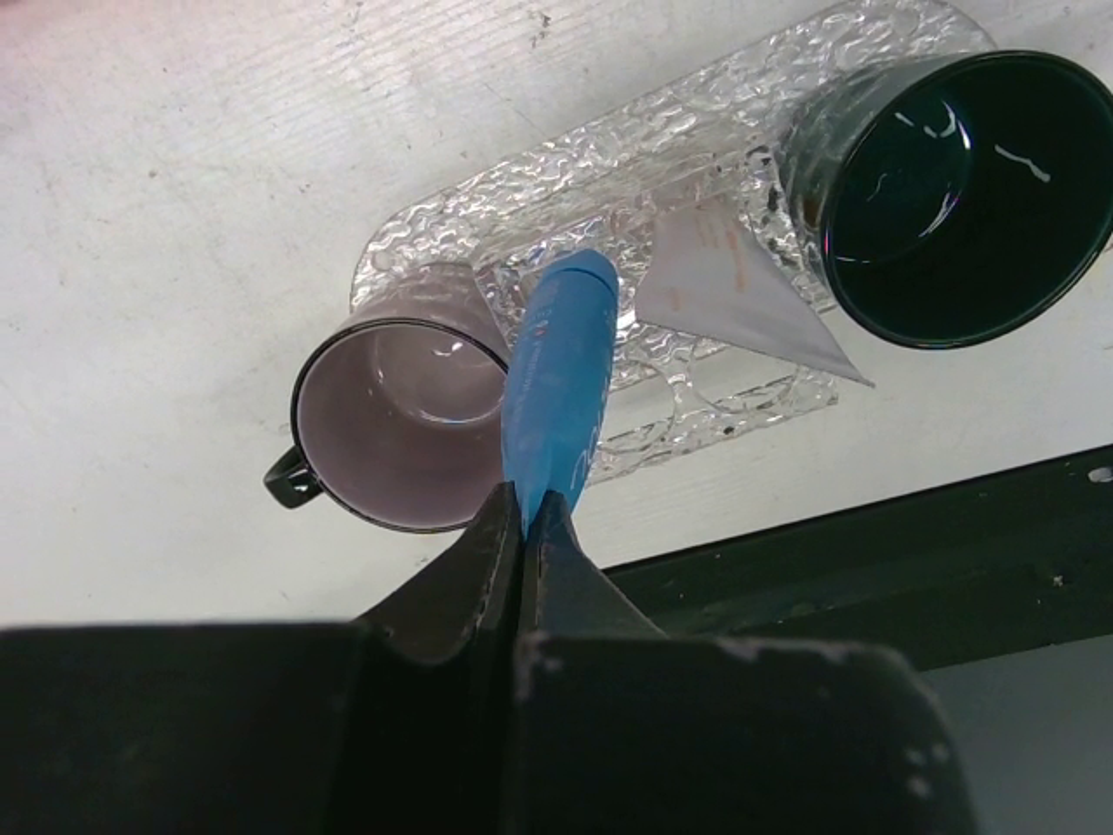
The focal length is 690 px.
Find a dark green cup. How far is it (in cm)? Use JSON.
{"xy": [948, 181], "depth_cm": 27.2}
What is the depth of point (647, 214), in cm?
21.6
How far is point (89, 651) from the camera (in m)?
0.033
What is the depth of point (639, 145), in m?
0.280
